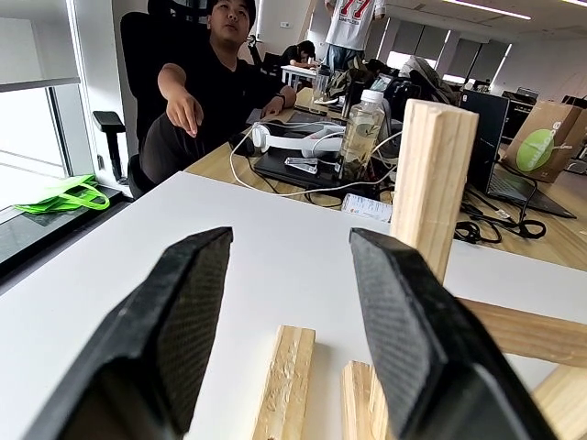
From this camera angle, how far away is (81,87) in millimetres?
1382

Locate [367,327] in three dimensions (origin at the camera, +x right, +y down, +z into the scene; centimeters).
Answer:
(2.3, 3.0, 8.4)

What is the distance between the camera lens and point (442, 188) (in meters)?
0.116

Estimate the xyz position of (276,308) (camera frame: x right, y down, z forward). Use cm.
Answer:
(-1.7, 9.2, 31.6)

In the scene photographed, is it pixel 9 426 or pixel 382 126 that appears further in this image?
pixel 382 126

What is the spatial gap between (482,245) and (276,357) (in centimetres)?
50.2

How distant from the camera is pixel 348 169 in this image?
608 millimetres

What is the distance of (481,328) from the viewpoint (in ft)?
0.179

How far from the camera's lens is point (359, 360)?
10.94 inches

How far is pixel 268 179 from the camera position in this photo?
63.1 centimetres

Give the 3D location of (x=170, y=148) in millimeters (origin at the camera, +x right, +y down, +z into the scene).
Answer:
(-396, -259, 907)

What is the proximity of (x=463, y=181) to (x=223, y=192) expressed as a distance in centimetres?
46.7

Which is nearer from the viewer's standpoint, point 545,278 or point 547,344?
point 547,344

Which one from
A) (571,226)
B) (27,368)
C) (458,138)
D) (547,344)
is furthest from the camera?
(571,226)

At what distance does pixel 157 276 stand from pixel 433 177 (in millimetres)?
108

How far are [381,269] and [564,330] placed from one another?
141 millimetres

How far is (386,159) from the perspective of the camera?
683 millimetres

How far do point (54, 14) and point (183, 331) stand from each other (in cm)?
179.2

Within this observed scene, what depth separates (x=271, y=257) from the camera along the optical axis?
39.2 cm

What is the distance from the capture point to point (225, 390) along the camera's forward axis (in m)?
0.234

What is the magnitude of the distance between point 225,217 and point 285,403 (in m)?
0.312

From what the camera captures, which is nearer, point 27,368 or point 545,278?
point 27,368

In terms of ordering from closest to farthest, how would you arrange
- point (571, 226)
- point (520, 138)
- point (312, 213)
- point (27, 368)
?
point (27, 368), point (312, 213), point (571, 226), point (520, 138)
